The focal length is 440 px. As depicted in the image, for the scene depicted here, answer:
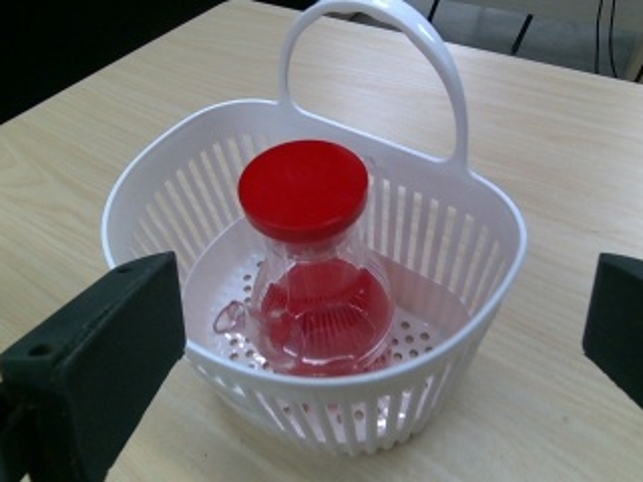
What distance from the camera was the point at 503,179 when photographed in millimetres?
304

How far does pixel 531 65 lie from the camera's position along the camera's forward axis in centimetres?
39.8

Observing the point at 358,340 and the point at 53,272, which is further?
the point at 53,272

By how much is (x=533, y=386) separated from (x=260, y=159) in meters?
0.170

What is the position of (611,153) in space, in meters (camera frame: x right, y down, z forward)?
(0.215, -0.065, 0.311)

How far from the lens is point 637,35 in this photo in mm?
1336

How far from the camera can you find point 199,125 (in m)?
0.212

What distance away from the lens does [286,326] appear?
16.9 cm

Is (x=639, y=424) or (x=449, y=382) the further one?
(x=639, y=424)

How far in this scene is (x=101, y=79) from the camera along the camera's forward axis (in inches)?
18.11

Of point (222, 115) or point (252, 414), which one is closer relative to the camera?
point (252, 414)

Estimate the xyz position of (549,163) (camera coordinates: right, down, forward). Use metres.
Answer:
(0.167, -0.057, 0.311)

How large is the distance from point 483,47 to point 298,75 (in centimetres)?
156.4

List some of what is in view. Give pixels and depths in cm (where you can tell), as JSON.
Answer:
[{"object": "white slotted basket", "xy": [479, 292], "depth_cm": 18.7}, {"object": "red lid", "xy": [304, 187], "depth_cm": 14.2}, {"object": "clear bottle", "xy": [320, 302]}]

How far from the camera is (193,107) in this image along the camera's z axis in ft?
1.332

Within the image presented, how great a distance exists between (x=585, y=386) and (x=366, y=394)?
0.473ft

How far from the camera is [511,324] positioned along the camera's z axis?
23.2 centimetres

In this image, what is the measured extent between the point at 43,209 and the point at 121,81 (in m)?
0.182
